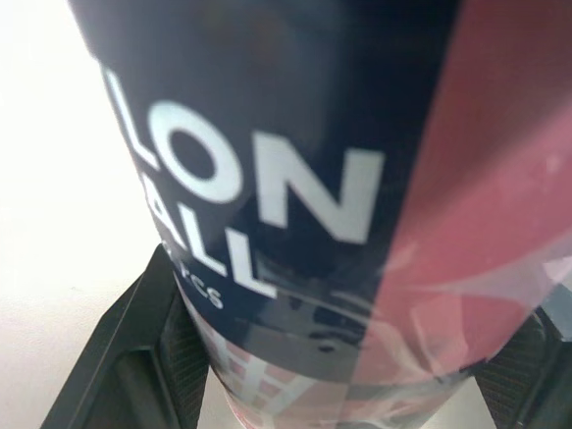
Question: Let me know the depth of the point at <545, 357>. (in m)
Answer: 0.06 m

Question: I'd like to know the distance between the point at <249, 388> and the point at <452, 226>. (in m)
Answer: 0.04 m

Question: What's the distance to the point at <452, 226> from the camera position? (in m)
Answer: 0.04 m

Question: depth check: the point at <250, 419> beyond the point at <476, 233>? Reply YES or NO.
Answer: YES

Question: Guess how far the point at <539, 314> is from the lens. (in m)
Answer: 0.06 m

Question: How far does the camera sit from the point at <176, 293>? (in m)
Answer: 0.06 m

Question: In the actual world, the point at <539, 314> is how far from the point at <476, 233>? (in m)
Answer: 0.03 m

